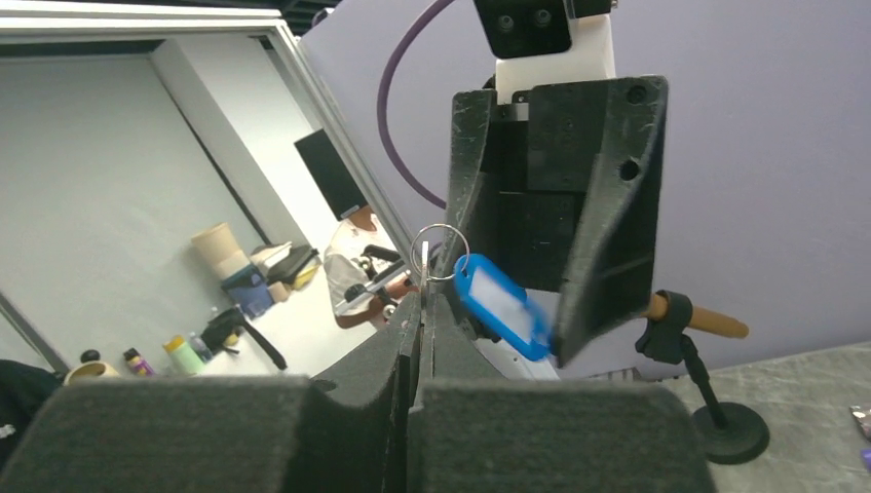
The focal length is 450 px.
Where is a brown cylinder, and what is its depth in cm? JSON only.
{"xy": [712, 323], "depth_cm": 63.0}
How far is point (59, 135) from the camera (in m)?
2.402
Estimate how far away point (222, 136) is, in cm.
310.4
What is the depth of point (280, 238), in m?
3.314
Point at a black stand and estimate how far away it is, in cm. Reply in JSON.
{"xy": [733, 428], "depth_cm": 65.8}
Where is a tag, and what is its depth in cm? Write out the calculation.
Pixel: (494, 298)
Edge pixels: (486, 326), (520, 286)
Span in pixels = √((520 − 486)² + (326 − 286)²) = 52 px
Physical span ≈ 2.2 cm
Distance from the camera = focal length × physical span / span in pixels = 450 × 2.2 / 52 = 19.0 cm
